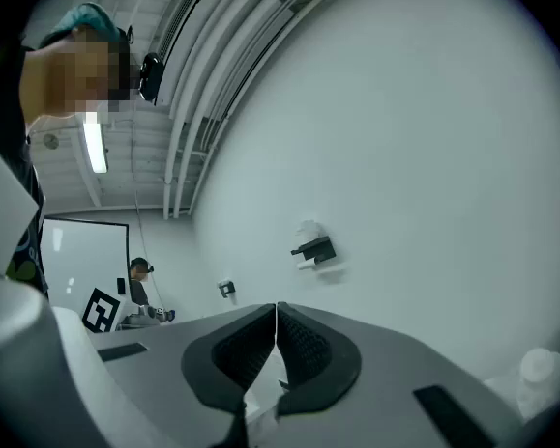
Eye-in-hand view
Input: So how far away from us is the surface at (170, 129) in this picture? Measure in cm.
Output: About 126.3 cm
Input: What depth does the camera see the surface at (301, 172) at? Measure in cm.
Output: About 74.3 cm
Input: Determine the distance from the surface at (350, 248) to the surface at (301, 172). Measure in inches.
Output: About 17.7 in
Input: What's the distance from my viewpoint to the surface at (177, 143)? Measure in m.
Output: About 1.237 m
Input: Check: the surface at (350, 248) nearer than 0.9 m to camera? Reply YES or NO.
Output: YES
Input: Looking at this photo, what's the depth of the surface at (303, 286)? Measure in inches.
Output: About 29.7 in
